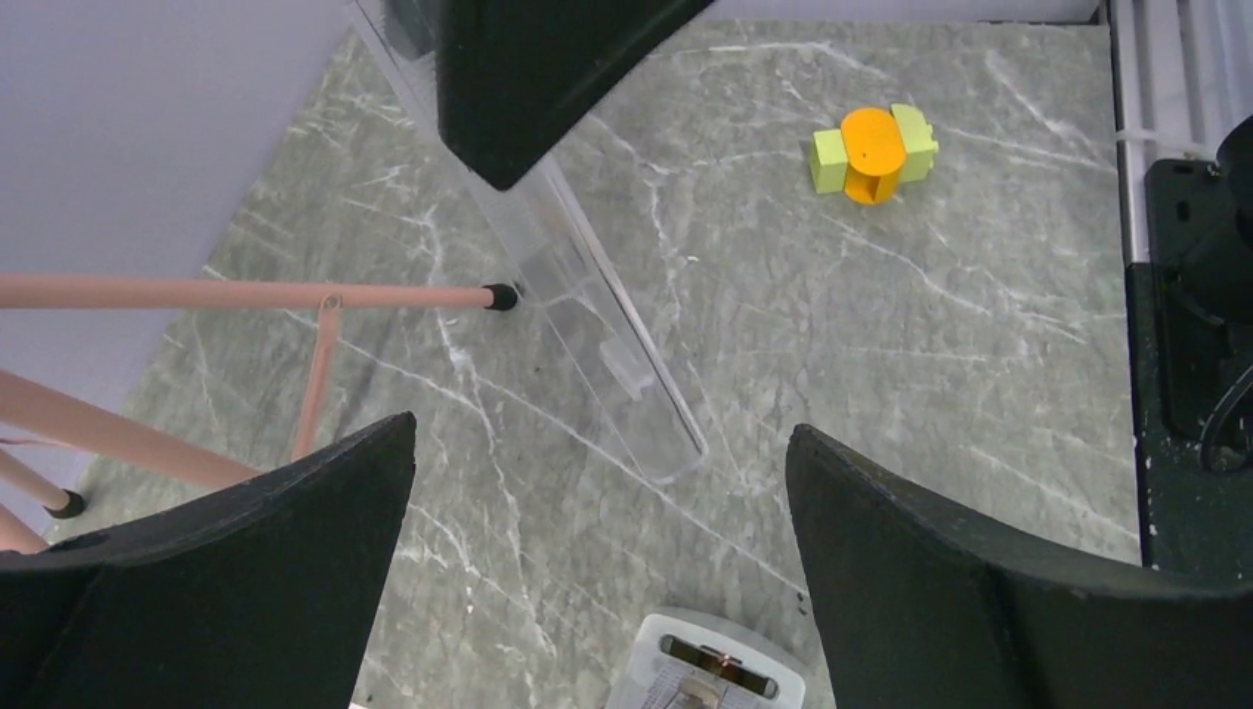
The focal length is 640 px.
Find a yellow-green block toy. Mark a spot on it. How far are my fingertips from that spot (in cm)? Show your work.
Where the fingertips would meet: pixel (598, 433), depth ≈ 14.9 cm
Yellow-green block toy: pixel (828, 155), depth ≈ 44.8 cm
Forward = object depth − fingertip depth = 44.8 − 14.9 = 29.9 cm
Right of the fingertips ≈ 14.9 cm
Down from the fingertips ≈ -16.0 cm
Total distance = √(forward² + right² + down²) = √(29.9² + 14.9² + (-16.0)²) = 37.0 cm
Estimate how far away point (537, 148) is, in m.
0.086
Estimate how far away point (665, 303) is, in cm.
45.7
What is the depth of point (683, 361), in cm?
43.5
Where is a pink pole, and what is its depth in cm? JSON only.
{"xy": [45, 412], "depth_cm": 26.2}
